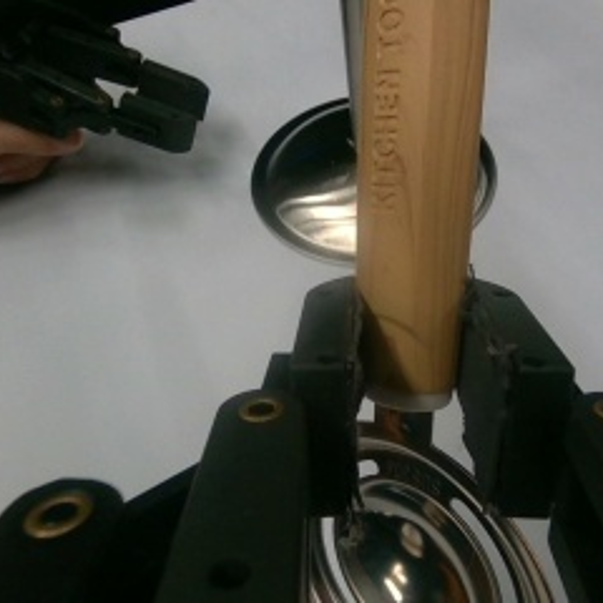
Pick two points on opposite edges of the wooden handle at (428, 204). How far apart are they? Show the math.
Physical size: about 2.0 cm
Edges: (359, 200), (472, 207)
Apparent size = sqrt((472 - 359)^2 + (207 - 200)^2) = 113 px
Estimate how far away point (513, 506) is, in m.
0.081
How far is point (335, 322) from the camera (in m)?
0.089
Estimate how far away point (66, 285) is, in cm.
30.4
